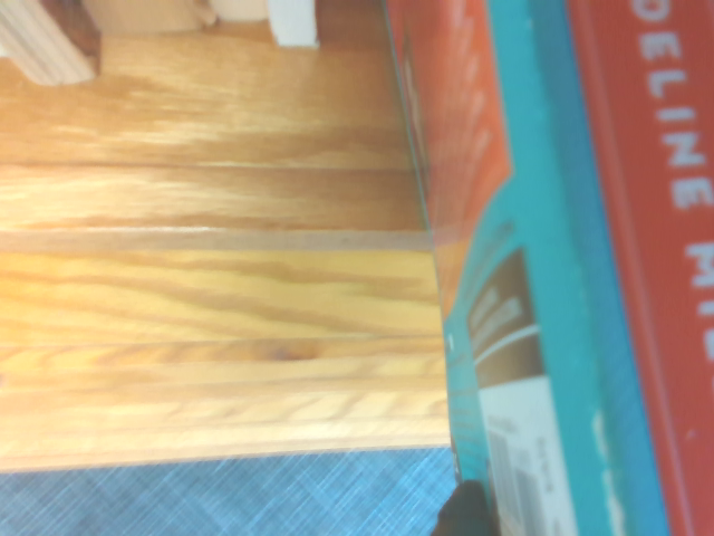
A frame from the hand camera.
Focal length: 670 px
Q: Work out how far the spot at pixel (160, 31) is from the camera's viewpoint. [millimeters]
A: Around 200 millimeters.
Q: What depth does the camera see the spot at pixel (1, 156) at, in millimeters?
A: That's 185 millimeters.
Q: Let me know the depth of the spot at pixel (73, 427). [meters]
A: It's 0.918 meters away.
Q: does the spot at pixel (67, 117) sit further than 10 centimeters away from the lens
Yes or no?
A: Yes.
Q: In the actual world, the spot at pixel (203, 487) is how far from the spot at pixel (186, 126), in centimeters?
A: I'd say 91.6 centimeters.
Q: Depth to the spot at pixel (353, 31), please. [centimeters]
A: Approximately 21.0 centimeters.
